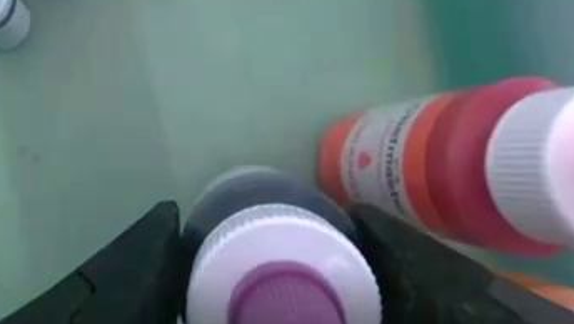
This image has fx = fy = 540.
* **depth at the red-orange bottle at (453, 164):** 4.2 inches
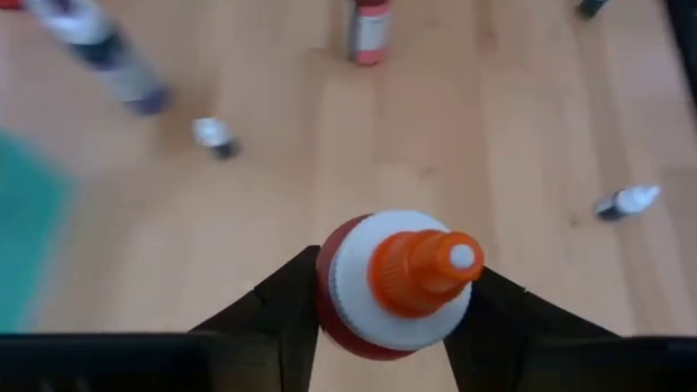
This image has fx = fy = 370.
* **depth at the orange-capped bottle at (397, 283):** 2.5 inches
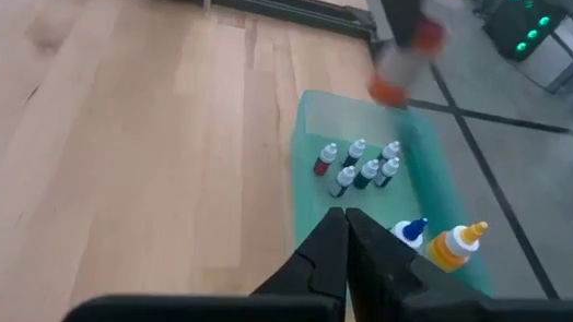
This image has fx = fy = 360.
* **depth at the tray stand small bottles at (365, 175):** 17.1 inches
